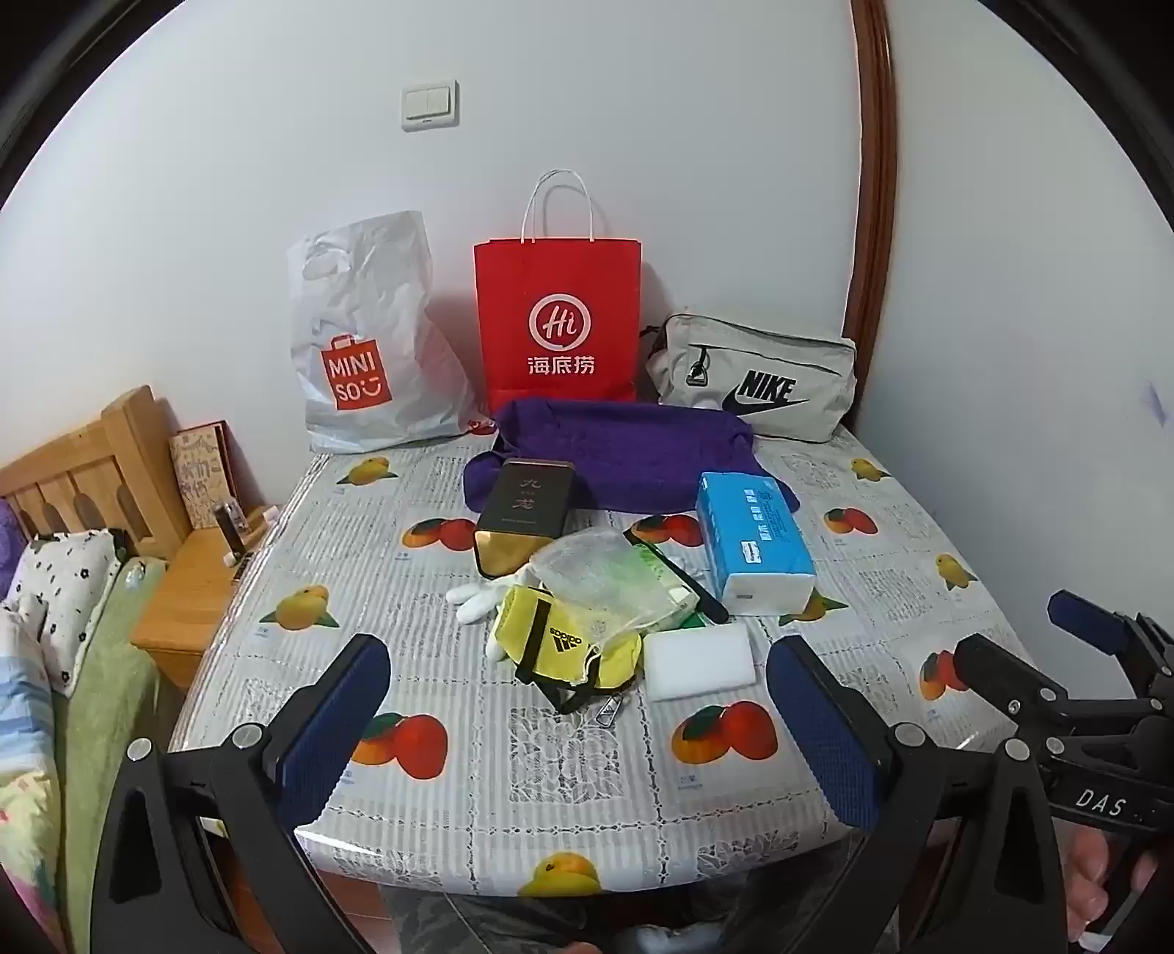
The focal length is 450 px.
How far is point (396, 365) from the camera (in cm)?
51.3
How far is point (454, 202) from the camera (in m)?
0.56
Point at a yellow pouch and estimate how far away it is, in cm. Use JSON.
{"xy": [536, 630], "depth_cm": 32.3}
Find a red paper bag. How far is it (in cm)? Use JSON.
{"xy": [556, 303], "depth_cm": 57.3}
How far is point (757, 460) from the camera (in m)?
0.61
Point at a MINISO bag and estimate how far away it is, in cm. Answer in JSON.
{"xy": [381, 379], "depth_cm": 51.9}
